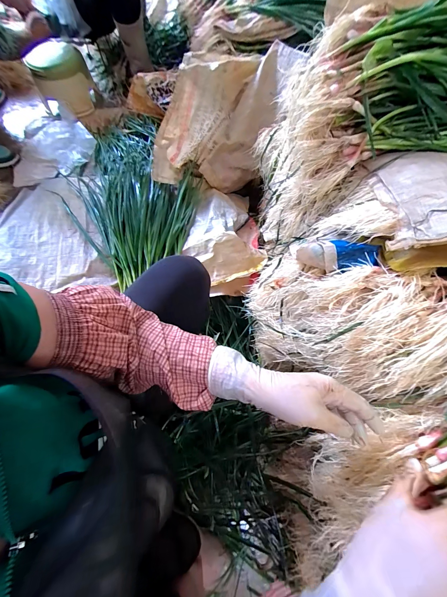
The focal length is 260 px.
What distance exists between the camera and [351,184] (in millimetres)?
514

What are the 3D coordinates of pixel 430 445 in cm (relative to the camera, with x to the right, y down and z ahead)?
(24.6, 17.5, 30.9)

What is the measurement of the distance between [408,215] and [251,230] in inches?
21.83

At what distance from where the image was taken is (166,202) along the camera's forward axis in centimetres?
85.9

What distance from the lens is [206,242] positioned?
735mm

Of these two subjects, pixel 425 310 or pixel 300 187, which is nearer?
pixel 425 310

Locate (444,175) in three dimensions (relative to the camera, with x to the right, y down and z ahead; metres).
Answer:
(0.346, -0.193, 0.406)

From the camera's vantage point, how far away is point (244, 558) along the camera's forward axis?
23.90 inches

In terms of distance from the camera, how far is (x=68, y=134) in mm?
1059

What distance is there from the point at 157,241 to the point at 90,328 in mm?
511

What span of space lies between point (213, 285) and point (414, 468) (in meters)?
0.564

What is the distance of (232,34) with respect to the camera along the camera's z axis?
958 millimetres

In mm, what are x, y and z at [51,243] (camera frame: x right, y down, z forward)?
(-512, -164, 773)

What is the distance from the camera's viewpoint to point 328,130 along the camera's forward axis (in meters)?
0.472

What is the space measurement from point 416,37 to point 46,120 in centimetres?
136.4

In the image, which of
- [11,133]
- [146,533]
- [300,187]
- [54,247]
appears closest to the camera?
[146,533]

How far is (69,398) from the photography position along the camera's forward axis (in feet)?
0.710

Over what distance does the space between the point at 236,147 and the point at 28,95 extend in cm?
112.9

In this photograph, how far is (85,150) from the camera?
102.4cm

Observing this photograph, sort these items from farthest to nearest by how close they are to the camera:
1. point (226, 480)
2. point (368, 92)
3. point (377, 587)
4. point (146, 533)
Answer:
point (226, 480) → point (368, 92) → point (146, 533) → point (377, 587)

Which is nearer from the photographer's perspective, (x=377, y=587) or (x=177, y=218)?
(x=377, y=587)

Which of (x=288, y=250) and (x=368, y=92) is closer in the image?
(x=368, y=92)

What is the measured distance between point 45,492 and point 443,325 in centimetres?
44.9
